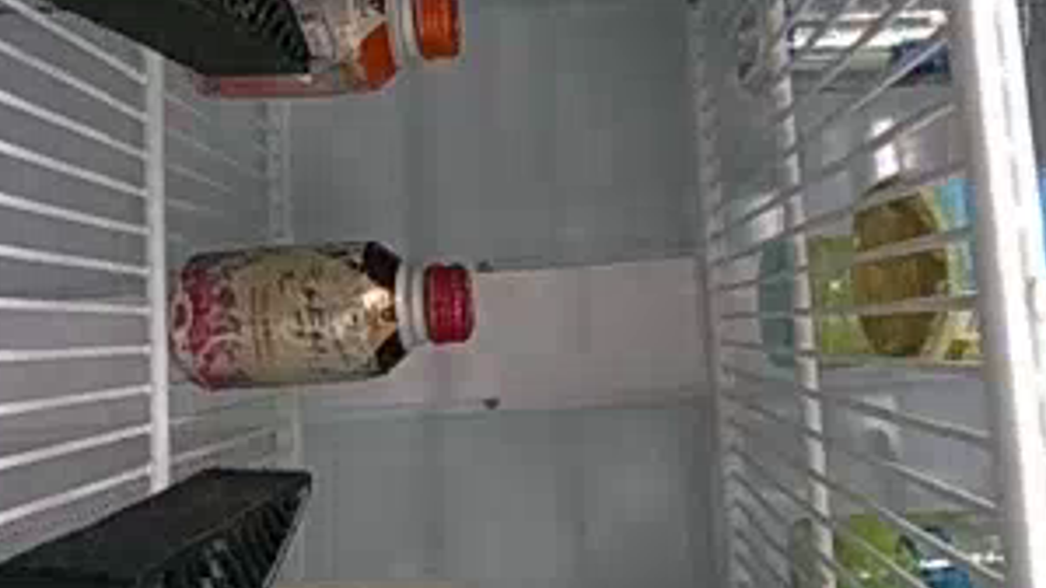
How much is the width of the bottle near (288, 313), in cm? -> About 5.9 centimetres.
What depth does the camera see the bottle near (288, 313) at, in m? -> That's 0.326 metres.
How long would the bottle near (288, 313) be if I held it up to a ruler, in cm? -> Around 12.8 centimetres, longest side.
